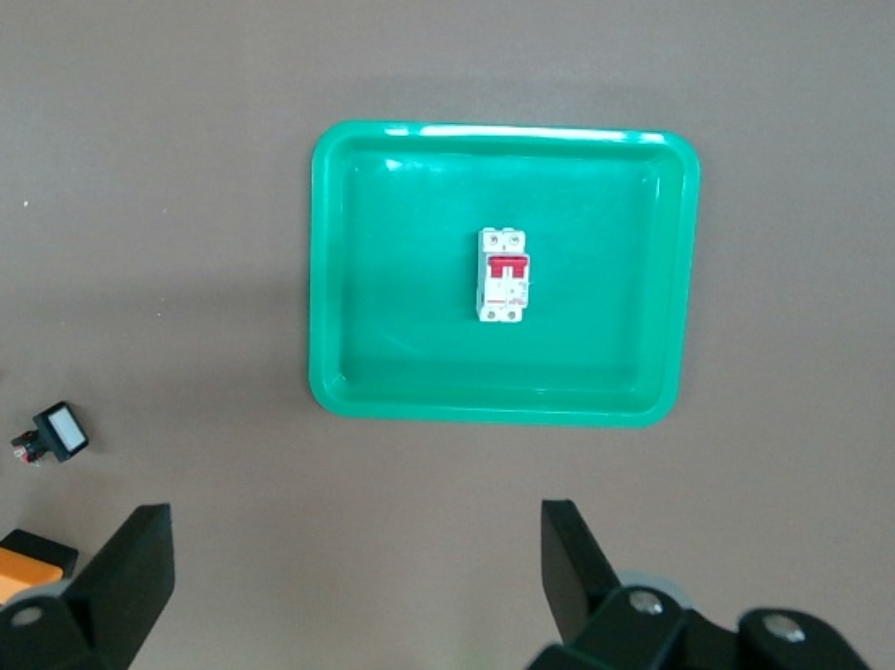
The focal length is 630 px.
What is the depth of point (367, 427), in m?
0.60
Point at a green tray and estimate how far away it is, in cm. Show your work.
Location: (600, 201)
Edges: (310, 266), (686, 281)
Apparent span = √((686 - 310)² + (281 - 266)²) = 376 px
Physical span ≈ 32.9 cm
Depth = focal length × physical span / apparent span = 630 × 32.9 / 376 = 55.1 cm
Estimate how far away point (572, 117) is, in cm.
55.0
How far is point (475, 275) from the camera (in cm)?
57.4
